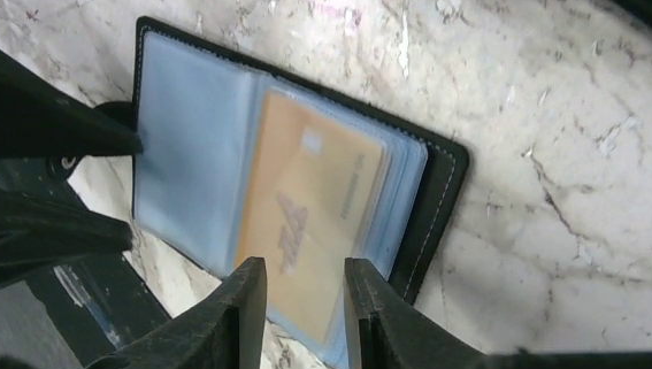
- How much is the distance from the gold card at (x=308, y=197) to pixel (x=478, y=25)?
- 8.1 cm
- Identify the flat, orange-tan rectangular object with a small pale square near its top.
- It is a payment-style card, seen through a clear plastic sleeve.
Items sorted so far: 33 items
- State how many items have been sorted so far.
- 33 items
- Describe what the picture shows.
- An open black card holder with clear plastic sleeves and an orange-tan card inside lies on a marbled surface, with dark gripper fingers at the edges of the view.
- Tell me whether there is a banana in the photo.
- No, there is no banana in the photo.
